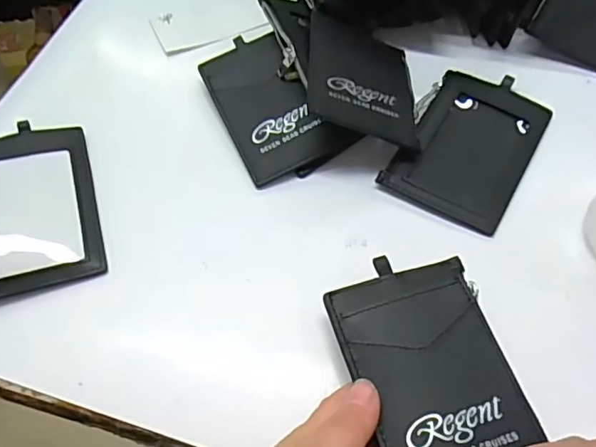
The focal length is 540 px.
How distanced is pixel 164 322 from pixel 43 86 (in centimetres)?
21.0

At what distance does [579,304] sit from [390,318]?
10.5 cm

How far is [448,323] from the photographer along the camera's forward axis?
10.01 inches

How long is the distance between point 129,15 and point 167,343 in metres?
0.279

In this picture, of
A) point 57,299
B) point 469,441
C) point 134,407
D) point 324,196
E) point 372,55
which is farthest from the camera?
point 372,55

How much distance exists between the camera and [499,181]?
1.056 feet

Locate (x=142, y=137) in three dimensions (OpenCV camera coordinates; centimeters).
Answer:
(-10.3, -5.7, 35.8)

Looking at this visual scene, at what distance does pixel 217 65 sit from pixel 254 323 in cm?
19.0

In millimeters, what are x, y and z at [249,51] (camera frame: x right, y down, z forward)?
(-34, -121, 377)

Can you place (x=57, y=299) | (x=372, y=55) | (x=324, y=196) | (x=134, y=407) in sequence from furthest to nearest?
(x=372, y=55)
(x=324, y=196)
(x=57, y=299)
(x=134, y=407)

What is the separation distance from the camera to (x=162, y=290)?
0.970ft

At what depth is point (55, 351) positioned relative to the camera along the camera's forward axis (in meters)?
0.279

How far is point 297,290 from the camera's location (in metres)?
0.295

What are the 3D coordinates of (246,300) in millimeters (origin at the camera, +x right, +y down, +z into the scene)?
(-28, 42, 292)

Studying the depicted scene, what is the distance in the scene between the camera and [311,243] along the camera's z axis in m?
0.309

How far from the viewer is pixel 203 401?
26.5 cm

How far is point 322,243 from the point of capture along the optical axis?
0.308m

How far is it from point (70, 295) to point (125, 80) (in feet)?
0.557

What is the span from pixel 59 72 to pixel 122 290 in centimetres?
19.2

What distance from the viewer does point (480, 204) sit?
312mm

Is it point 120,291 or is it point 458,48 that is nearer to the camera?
point 120,291

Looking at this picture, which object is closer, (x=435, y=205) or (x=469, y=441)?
(x=469, y=441)

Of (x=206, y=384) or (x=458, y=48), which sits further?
(x=458, y=48)
